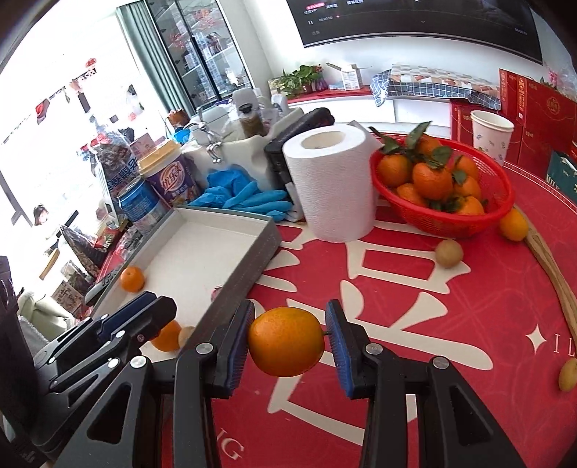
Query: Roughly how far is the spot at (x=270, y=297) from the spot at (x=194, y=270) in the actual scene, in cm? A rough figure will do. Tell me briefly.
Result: Close to 11 cm.
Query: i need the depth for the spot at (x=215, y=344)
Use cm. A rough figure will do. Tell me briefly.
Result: 8 cm.
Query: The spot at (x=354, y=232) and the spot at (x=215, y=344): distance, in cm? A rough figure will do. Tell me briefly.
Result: I'd say 17 cm.
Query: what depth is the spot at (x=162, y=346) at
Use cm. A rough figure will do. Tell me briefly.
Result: 17 cm or so.
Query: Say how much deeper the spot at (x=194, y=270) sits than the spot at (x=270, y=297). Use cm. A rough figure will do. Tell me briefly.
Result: It's 5 cm farther away.
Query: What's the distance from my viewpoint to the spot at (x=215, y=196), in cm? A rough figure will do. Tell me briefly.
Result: Its depth is about 31 cm.
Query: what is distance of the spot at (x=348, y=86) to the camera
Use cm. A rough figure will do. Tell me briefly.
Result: 135 cm.
